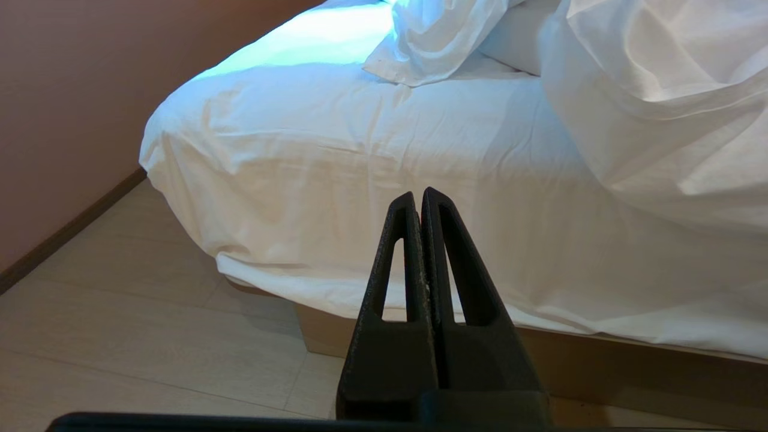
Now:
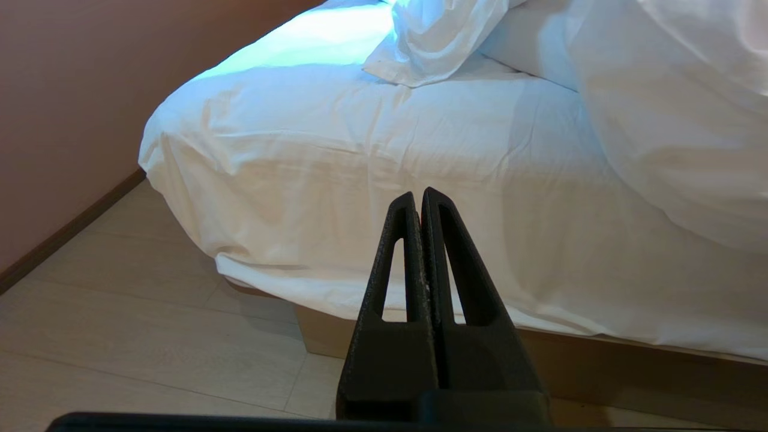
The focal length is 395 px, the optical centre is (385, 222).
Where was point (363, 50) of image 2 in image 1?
[364, 49]
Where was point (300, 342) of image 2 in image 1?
[301, 341]
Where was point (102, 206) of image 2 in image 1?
[102, 205]
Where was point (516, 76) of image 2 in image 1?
[515, 75]
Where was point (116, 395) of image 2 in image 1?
[116, 393]
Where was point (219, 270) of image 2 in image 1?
[220, 269]
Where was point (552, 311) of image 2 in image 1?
[551, 309]
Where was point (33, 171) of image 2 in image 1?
[33, 170]
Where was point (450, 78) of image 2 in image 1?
[450, 77]
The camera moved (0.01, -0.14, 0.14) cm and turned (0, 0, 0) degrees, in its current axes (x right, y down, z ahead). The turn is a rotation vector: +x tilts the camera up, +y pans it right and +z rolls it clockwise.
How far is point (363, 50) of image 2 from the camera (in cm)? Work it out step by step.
Same point in image 1: (364, 49)
Lens distortion: small
Without the rotation = (364, 49) rotated by (0, 0, 0) degrees = (364, 49)
Disparity in x = 364 - 363 = 1 px, too small to triangulate
Depth ~ 63.8 cm
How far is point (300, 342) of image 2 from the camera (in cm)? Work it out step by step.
Same point in image 1: (301, 341)
Lens distortion: small
Without the rotation = (301, 341) rotated by (0, 0, 0) degrees = (301, 341)
Disparity in x = 301 - 300 = 1 px, too small to triangulate
Depth ~ 87.7 cm
